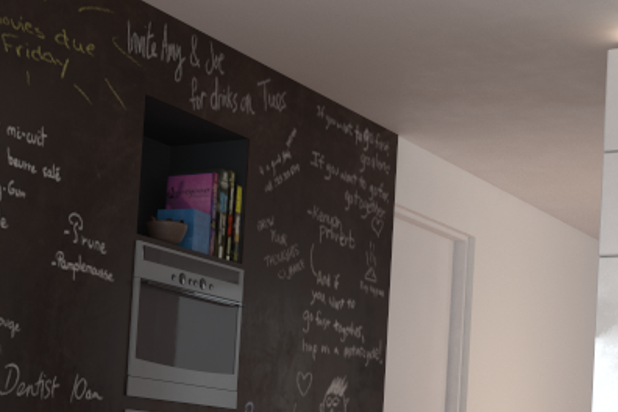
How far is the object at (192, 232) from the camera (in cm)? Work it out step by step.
Edges: (156, 218), (211, 218)
Real size ≈ 17.8 cm
Size in pixels = 211 − 156 = 55 px
Focal length ≈ 1380 px
Distance = focal length × real size / size in pixels = 1380 × 17.8 / 55 = 446.6 cm
